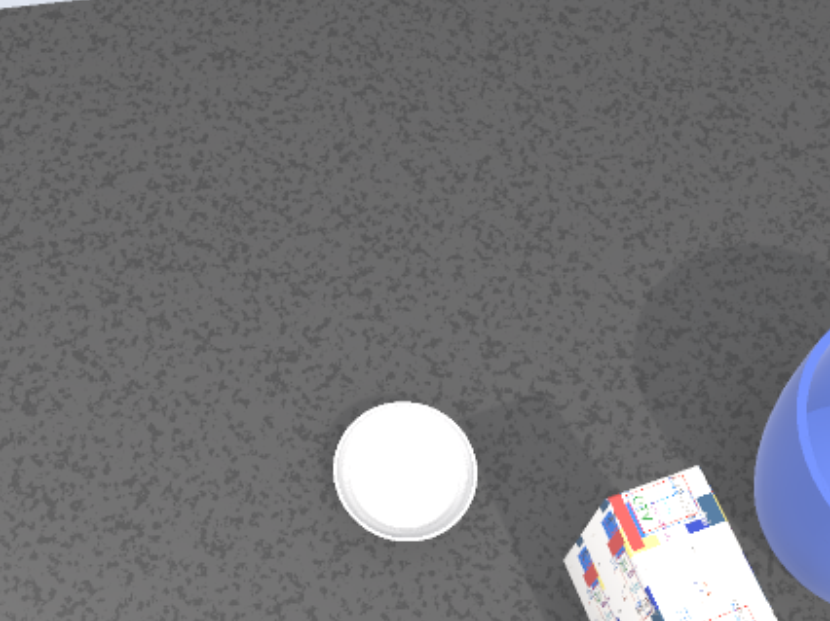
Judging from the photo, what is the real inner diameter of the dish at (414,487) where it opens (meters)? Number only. 0.06
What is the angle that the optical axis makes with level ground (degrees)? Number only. 65
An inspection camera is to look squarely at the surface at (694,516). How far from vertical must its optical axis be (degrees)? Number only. 0
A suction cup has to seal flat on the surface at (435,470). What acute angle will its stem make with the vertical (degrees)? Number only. 0
